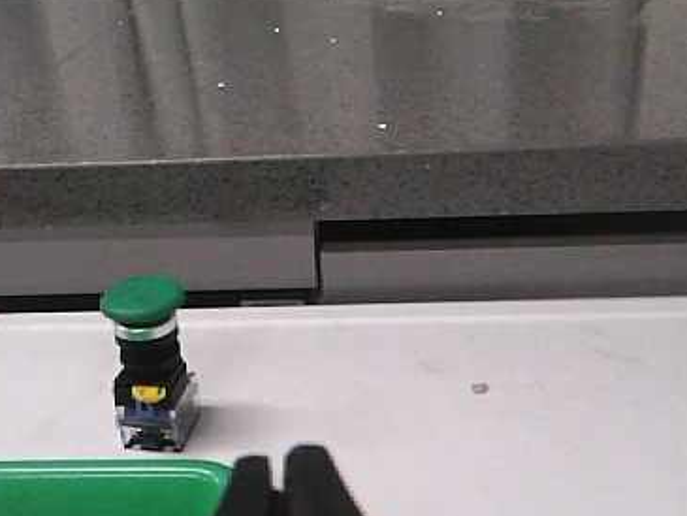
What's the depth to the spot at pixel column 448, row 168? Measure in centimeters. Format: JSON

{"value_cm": 51.3}

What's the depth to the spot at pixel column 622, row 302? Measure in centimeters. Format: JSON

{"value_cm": 55.2}

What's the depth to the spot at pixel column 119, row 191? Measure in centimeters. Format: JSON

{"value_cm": 52.2}

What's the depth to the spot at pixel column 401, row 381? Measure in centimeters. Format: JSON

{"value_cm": 48.3}

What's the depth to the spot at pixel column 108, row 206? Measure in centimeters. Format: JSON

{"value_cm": 52.6}

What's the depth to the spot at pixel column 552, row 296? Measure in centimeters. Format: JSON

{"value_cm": 56.4}

